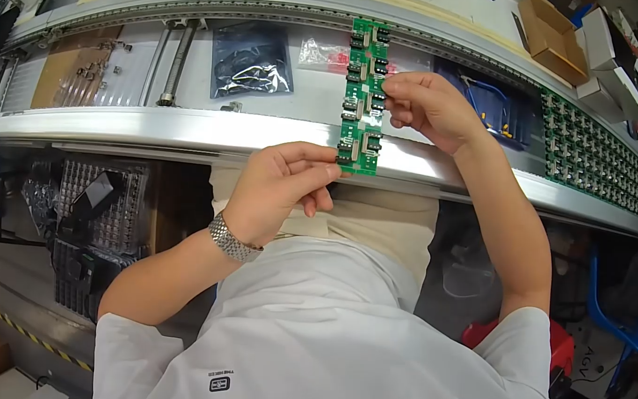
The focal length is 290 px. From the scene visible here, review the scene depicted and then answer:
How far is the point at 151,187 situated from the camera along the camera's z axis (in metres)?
0.603

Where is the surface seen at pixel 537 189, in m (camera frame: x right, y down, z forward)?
(0.355, -0.019, 0.367)

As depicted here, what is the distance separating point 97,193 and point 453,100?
645 mm

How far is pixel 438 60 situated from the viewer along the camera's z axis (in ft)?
1.468

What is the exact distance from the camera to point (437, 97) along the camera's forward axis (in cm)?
27.1

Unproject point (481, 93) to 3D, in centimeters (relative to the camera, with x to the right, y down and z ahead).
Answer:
(30.5, -20.0, 45.3)

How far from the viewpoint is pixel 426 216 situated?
0.554 m

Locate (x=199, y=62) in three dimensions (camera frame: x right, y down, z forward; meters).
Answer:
(-0.205, -0.237, 0.426)

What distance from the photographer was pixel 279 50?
436mm

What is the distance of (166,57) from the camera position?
0.414 meters

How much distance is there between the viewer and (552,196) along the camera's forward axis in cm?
37.3

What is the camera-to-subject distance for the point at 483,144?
0.281 m

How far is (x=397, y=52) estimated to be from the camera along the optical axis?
453 mm
